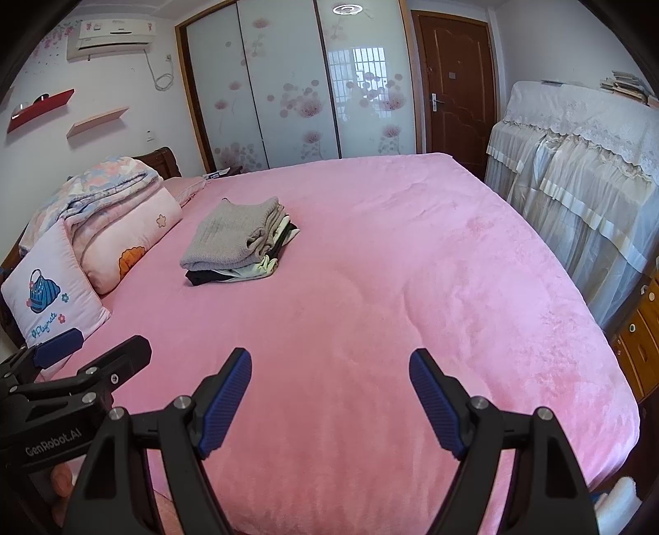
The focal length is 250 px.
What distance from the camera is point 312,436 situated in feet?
0.97

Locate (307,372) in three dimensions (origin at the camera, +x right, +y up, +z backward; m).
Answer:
(-0.036, -0.141, -0.381)

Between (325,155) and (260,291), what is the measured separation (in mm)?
1925

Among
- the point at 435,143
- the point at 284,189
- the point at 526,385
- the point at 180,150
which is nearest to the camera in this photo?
the point at 526,385

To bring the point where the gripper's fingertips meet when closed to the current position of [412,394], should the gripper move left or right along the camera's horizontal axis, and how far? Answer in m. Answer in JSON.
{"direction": "right", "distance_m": 0.117}

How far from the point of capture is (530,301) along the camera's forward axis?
401mm

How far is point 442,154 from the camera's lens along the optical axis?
1339mm

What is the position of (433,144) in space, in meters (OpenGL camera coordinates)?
(1.166, 1.565, -2.359)

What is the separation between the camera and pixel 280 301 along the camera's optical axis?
1.710 ft

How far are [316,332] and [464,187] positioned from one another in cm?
86.9

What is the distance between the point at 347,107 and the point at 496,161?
1.29 metres

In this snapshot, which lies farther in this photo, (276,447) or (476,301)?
(476,301)

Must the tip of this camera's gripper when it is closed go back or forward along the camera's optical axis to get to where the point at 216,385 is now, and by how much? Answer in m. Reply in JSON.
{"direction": "back", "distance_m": 0.044}

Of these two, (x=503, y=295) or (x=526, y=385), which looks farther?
(x=503, y=295)

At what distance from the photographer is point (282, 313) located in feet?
1.62

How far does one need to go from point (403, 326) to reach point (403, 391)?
12.8 cm

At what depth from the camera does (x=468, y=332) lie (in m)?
0.39

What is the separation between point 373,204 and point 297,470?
810mm

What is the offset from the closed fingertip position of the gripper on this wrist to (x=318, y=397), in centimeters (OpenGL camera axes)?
(-1.9, -13.3, -21.5)

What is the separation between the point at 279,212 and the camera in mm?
745

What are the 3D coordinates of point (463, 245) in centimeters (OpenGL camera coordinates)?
(34.1, 9.6, -57.8)

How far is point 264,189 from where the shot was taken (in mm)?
1198

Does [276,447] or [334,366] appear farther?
[334,366]

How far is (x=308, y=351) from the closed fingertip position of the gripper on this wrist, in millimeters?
297

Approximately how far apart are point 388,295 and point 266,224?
14.98 inches

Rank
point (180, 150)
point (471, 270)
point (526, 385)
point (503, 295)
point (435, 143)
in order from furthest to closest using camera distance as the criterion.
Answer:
point (435, 143)
point (180, 150)
point (471, 270)
point (503, 295)
point (526, 385)

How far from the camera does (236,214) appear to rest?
72.4cm
